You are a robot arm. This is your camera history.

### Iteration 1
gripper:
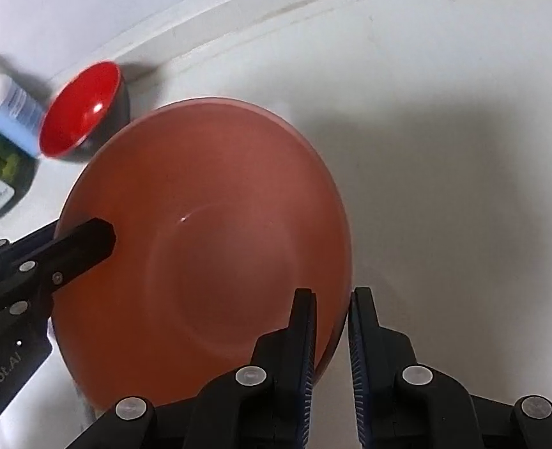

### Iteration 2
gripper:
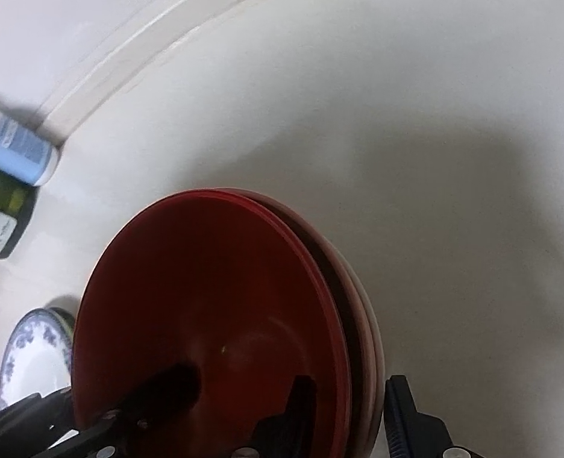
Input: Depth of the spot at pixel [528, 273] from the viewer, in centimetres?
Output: 14.4 cm
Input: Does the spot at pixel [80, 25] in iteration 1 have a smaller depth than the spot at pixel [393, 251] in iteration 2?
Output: no
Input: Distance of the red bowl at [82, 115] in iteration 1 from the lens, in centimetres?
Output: 39.0 cm
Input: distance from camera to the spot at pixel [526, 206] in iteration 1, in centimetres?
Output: 22.2 cm
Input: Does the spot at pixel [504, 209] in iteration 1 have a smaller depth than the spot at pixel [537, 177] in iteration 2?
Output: no
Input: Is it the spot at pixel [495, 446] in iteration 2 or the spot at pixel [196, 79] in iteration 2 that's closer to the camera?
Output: the spot at pixel [495, 446] in iteration 2
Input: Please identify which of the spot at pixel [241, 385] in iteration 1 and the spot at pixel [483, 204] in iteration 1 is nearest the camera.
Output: the spot at pixel [241, 385] in iteration 1
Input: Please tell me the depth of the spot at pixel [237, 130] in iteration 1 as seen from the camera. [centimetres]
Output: 14.2 cm
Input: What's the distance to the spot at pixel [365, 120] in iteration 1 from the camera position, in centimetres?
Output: 29.3 cm
